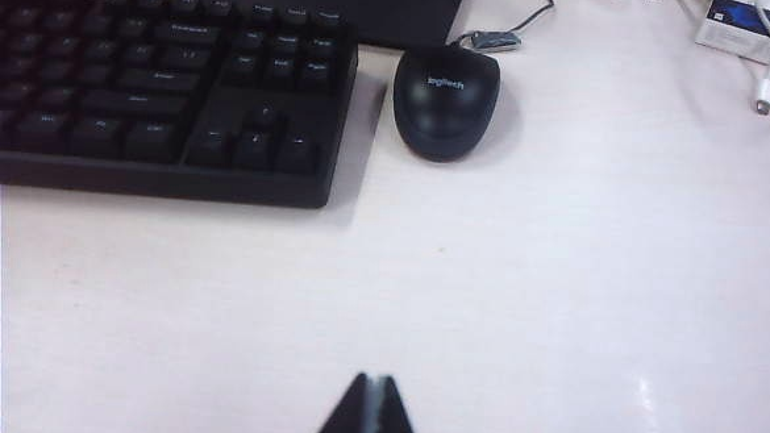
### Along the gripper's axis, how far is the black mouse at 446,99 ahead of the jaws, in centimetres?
About 23.1 centimetres.

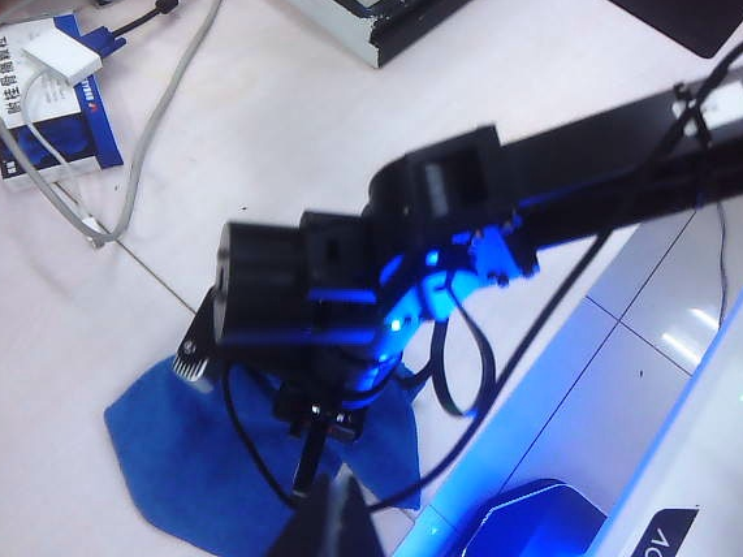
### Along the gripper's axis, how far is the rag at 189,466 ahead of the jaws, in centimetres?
About 23.7 centimetres.

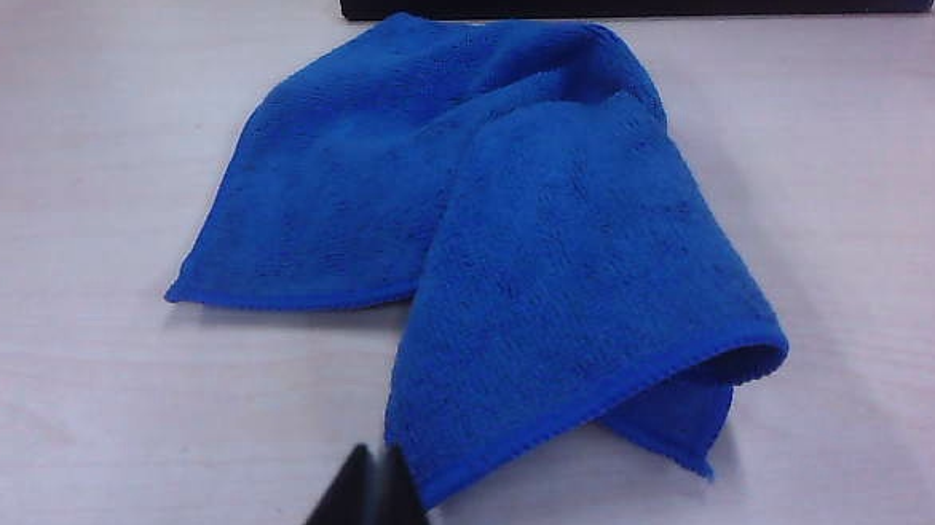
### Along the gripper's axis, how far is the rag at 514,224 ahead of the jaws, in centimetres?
About 10.5 centimetres.

